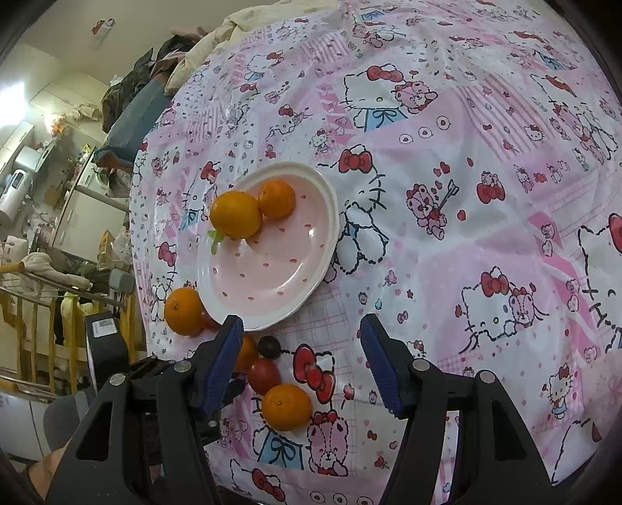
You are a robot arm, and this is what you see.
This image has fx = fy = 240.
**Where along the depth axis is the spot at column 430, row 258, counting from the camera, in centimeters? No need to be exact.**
18

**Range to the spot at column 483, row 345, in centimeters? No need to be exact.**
13

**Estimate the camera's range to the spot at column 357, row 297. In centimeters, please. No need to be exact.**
19

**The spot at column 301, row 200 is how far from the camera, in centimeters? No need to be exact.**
26

